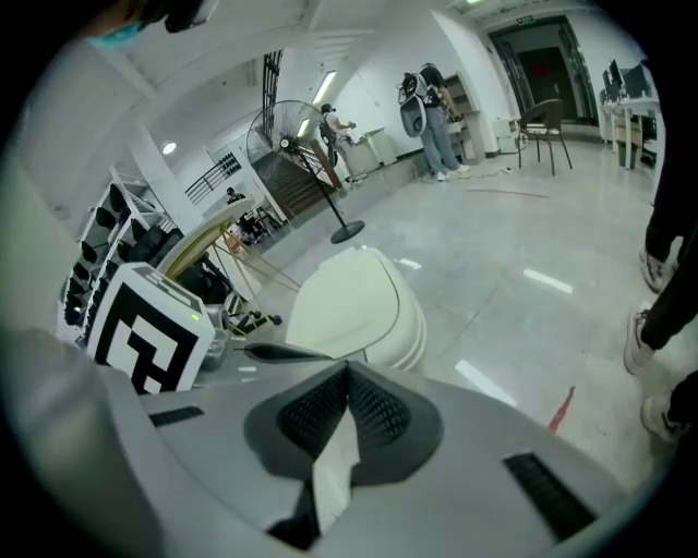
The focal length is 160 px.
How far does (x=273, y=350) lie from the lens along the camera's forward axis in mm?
152

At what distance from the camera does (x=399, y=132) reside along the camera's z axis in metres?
2.461

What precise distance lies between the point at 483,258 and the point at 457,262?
0.127 metres

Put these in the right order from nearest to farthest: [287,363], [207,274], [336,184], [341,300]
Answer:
[287,363], [341,300], [207,274], [336,184]

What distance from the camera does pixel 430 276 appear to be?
29.53 inches

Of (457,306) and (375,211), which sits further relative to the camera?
(375,211)

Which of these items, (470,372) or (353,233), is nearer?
(470,372)

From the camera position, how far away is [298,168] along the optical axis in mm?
3247

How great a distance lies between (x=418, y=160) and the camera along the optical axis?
216.4 cm

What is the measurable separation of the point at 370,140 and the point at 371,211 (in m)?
2.346

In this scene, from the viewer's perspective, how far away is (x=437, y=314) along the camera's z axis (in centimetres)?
59.1

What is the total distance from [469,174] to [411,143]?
1.743 m

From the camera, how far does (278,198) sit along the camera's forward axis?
319.5 cm

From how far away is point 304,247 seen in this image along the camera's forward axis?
6.435 feet

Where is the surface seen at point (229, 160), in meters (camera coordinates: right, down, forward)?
(-4.778, -4.679, 4.626)

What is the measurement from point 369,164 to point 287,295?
336.2cm

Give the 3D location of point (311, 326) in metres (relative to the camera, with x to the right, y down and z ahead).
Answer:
(-0.067, 0.072, 0.253)

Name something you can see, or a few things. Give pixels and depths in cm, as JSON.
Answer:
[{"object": "bin", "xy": [354, 300], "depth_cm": 25.4}]
